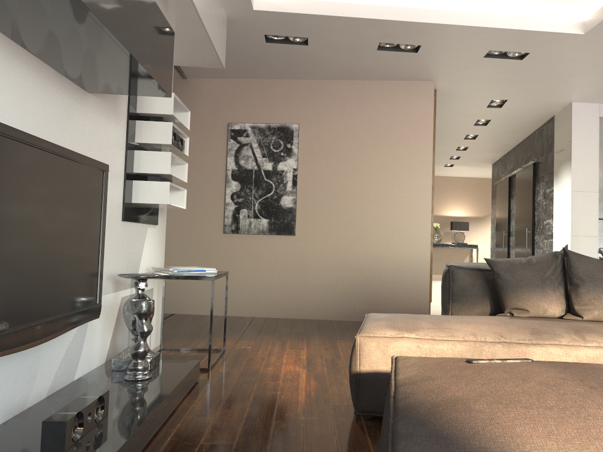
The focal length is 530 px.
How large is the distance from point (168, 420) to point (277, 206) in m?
3.37

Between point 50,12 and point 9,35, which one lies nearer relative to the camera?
point 50,12

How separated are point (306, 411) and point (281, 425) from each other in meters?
0.22

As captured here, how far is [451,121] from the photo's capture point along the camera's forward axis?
23.1 feet

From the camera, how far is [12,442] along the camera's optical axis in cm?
183

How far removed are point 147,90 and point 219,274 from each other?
1350 millimetres

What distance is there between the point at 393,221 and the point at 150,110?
2853 millimetres

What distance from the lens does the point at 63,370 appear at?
8.14 feet

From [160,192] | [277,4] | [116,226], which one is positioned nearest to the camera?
[116,226]

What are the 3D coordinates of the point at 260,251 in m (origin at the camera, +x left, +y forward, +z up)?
(0.42, 5.59, -0.27)

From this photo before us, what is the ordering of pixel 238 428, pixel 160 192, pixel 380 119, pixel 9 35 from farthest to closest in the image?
1. pixel 380 119
2. pixel 160 192
3. pixel 238 428
4. pixel 9 35

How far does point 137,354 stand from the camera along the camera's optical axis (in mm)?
2606

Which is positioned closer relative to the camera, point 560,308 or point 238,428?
point 238,428

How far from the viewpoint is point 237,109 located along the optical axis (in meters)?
5.69

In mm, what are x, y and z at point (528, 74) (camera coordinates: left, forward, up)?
(-2216, 4943, 1485)

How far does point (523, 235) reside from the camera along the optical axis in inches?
301

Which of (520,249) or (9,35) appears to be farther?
(520,249)

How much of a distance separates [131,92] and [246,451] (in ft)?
5.46

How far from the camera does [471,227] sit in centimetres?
1239

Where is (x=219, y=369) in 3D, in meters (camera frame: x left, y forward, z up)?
(0.49, 3.28, -0.87)

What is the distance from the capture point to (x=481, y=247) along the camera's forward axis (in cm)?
1237

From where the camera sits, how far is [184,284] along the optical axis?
18.8 feet

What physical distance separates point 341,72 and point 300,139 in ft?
2.66
